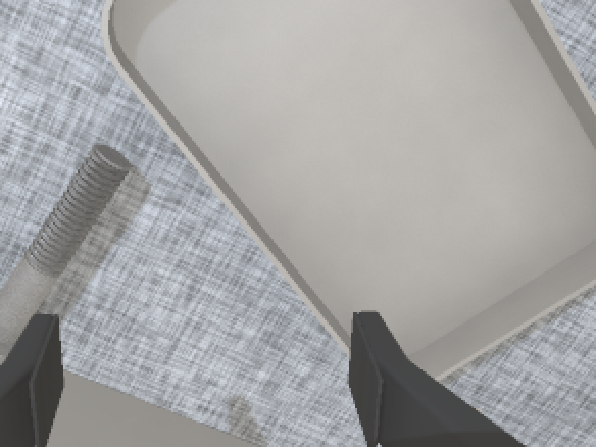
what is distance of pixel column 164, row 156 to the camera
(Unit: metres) 0.276 m or so.
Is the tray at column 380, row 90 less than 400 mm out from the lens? Yes.
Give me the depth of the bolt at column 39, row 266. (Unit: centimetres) About 26.3 cm from the camera.
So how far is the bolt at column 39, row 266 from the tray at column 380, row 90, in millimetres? Approximately 141 mm.
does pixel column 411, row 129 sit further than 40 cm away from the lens No.
